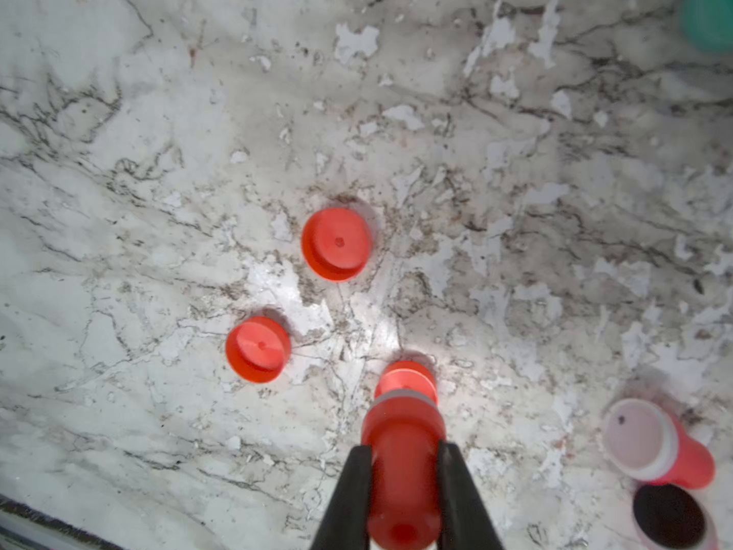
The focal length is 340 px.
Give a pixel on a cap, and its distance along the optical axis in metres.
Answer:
(405, 376), 0.140 metres

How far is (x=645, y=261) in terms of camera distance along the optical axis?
117 mm

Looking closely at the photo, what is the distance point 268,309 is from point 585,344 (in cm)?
13.1

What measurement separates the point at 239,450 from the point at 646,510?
18.1 centimetres

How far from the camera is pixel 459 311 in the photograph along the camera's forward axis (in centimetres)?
13.6

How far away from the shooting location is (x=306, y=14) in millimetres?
119

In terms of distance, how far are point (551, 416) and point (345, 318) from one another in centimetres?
9.5

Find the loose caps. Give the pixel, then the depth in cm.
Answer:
(337, 242), 13.6 cm

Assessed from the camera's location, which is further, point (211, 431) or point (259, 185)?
point (211, 431)

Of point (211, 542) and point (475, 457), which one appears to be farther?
point (211, 542)

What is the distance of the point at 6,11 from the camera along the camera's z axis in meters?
0.139

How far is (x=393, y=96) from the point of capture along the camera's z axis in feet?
0.393

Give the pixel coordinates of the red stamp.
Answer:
(401, 418)

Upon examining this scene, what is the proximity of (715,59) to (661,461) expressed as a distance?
4.87 inches

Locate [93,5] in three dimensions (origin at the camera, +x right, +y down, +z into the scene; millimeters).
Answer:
(-98, -91, 132)

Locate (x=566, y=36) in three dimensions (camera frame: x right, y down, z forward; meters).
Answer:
(0.065, -0.072, 0.105)

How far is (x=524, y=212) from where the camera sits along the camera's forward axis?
121 millimetres

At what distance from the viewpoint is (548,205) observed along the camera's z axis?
119mm

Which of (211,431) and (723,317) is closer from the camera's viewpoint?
(723,317)

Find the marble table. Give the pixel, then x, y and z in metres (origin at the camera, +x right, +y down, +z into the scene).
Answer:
(113,178), at (-0.102, -0.037, 0.149)

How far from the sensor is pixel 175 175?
0.472 feet
